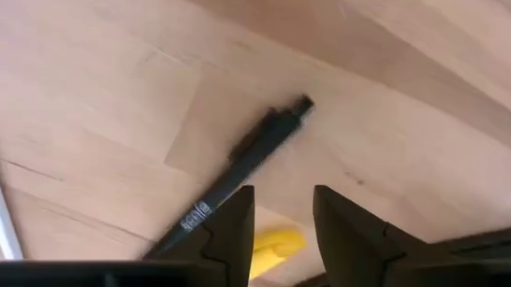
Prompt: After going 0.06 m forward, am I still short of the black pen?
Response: no

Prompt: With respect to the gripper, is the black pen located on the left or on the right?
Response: left

